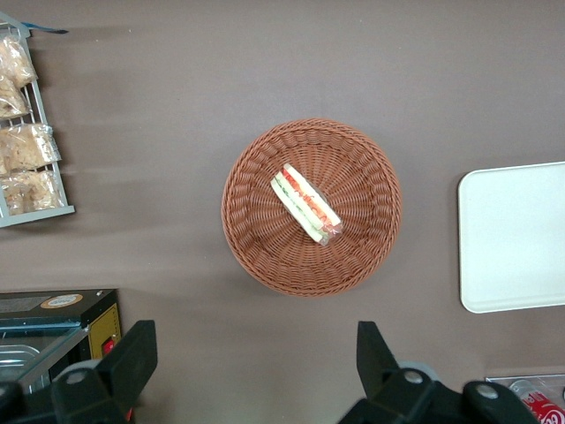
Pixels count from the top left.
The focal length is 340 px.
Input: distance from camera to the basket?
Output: About 594 millimeters
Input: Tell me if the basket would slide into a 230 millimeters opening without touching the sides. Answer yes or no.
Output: No
